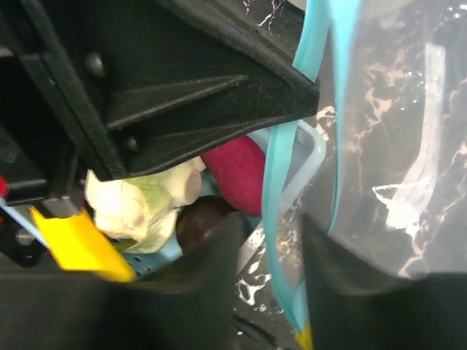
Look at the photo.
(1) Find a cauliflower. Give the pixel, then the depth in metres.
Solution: [140, 200], 0.23 m
